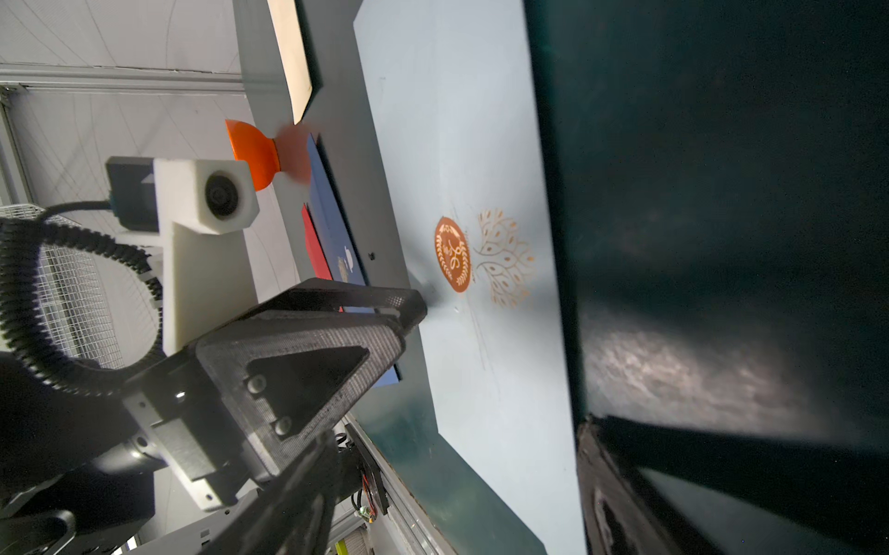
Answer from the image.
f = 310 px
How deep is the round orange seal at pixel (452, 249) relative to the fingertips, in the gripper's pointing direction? 6.2 cm
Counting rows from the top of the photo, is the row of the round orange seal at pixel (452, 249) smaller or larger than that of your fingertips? smaller
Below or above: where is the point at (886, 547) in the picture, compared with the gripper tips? below
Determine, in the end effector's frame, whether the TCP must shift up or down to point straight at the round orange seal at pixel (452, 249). up
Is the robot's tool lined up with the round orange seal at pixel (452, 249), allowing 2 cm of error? no
